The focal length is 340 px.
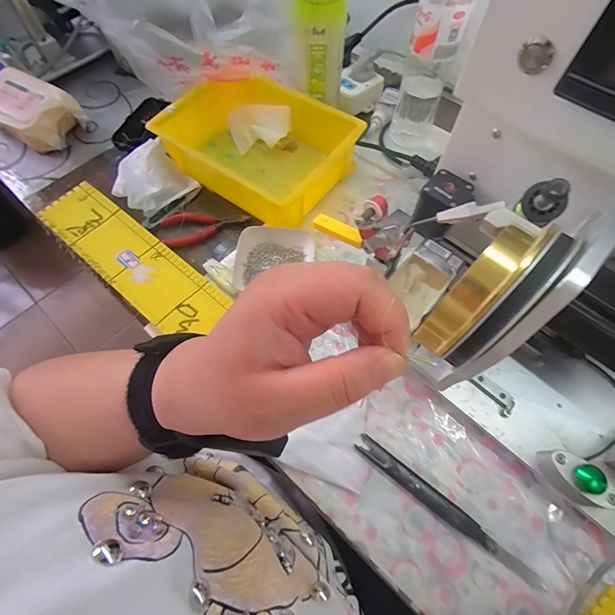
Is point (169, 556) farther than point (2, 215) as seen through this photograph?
No

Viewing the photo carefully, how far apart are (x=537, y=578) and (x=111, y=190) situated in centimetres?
64.7

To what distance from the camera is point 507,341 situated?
0.21 metres

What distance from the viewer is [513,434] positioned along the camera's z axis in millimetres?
330

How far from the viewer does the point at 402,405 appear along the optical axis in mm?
358

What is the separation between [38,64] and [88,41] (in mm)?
120

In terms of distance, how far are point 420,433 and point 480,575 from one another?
123 mm

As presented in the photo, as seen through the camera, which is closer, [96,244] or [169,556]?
[169,556]

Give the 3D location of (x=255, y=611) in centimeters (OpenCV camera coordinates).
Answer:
(-2.9, 17.0, 19.0)

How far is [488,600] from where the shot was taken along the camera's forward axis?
28.9cm

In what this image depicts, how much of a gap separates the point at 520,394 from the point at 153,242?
460 millimetres

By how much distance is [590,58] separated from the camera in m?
0.20

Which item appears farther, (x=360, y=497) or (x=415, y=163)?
(x=415, y=163)

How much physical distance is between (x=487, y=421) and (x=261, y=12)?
546 mm

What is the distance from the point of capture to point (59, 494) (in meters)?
0.18

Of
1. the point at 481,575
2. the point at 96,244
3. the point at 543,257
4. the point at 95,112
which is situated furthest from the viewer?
the point at 95,112

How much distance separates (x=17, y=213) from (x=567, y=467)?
1478mm

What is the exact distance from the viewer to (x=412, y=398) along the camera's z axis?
361mm

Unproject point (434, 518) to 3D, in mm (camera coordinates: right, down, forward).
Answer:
(119, 197, 318)

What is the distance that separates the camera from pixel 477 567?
0.30 meters

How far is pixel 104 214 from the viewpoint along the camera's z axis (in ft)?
1.51

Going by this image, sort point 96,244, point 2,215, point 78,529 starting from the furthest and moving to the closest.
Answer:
point 2,215 > point 96,244 > point 78,529

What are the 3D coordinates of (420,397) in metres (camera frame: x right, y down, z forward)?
(0.120, 0.095, 0.361)
